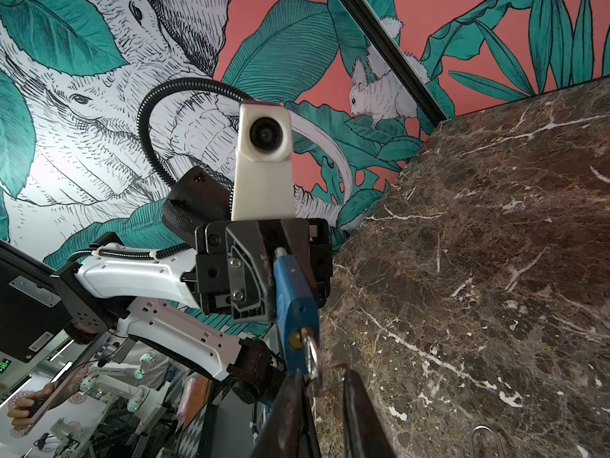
estimated 3D distance, the spot at pixel (113, 181) to the key at (311, 352) (cm) ... 77.8
the key at (311, 352) depth from viewpoint (cm) ... 9.6
farther object (the spot at pixel (53, 161) | the spot at pixel (470, 371)) ... spot at pixel (53, 161)
